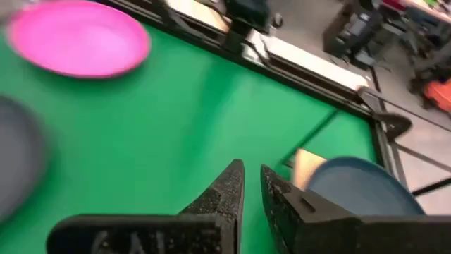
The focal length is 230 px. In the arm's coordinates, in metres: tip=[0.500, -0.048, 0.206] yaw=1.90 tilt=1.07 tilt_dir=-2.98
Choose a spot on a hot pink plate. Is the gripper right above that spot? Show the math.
Hot pink plate: at (79, 38)
Going straight down, the gripper lands at: (183, 251)
Offset right in the picture ≈ -0.225 m
Offset up in the picture ≈ 0.310 m
Picture right, in the arm's axes = (cos(yaw), sin(yaw)) = (cos(1.90), sin(1.90)) = (-0.323, 0.946)
Picture up, in the arm's axes = (-sin(yaw), cos(yaw)) = (-0.946, -0.323)
Move = offset right × picture right + offset up × picture up = -0.225 × (-0.323, 0.946) + 0.310 × (-0.946, -0.323) = (-0.221, -0.313) m
New position = tip + move = (0.500, -0.048) + (-0.221, -0.313) = (0.279, -0.361) m
Length of the move = √((-0.221)² + (-0.313)²) = 0.383 m
Lined up (within 0.02 m)? 0.383 ≥ 0.02, so no
